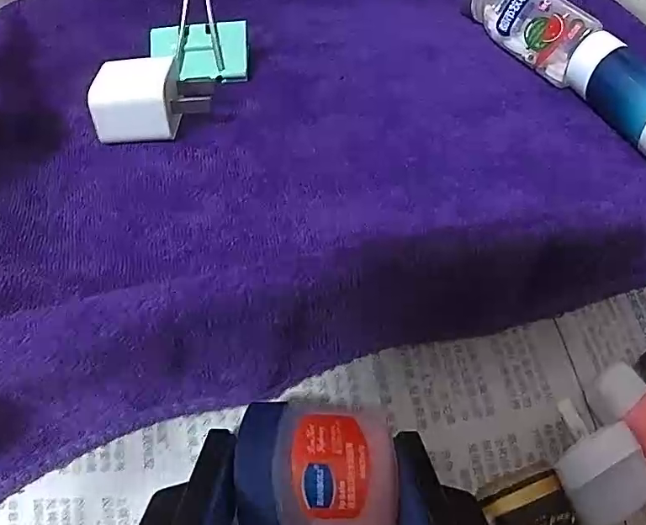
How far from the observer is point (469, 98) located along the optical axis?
0.208 metres

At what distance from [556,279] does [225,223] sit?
10.0 cm

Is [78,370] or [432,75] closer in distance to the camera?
[78,370]

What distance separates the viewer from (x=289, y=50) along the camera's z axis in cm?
22.3

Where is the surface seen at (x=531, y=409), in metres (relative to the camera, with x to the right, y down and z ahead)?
(0.058, 0.040, 0.131)

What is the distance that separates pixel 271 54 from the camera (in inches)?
8.66

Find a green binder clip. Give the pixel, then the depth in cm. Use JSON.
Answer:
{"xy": [198, 47], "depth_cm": 19.9}

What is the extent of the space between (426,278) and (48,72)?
19.4 cm

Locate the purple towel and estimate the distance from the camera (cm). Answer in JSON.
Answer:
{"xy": [321, 203], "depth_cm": 16.6}

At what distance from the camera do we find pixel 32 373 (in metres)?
0.097

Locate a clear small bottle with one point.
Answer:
(527, 22)

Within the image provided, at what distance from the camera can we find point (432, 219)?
0.540ft

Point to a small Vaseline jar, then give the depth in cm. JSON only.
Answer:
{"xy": [325, 480], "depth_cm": 9.9}

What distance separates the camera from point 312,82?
0.683 feet

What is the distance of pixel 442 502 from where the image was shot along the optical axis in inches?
3.31

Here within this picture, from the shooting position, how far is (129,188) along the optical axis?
0.547ft

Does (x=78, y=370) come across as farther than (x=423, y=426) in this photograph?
No

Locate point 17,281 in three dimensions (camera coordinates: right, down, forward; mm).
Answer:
(-81, 3, 121)

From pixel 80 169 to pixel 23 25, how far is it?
0.105 metres

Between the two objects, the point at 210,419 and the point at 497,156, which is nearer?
the point at 210,419

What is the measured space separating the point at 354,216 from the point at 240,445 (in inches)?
3.34

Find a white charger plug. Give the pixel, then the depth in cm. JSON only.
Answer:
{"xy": [130, 102], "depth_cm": 16.5}
